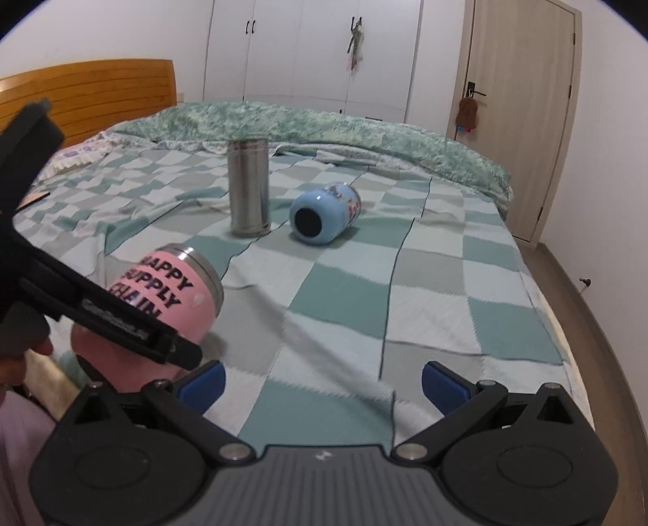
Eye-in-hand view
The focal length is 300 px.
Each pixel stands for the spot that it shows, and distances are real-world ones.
dist the spot at (574, 261) to the spot at (498, 167)? Round it. -> 40 in
Give me the range from the camera to the spot at (317, 248). Round it. -> 16 in
Give me the depth of the spot at (498, 167). Round it. -> 35 in
whats closer to the camera the spot at (119, 220) or the spot at (294, 56) -> The spot at (119, 220)
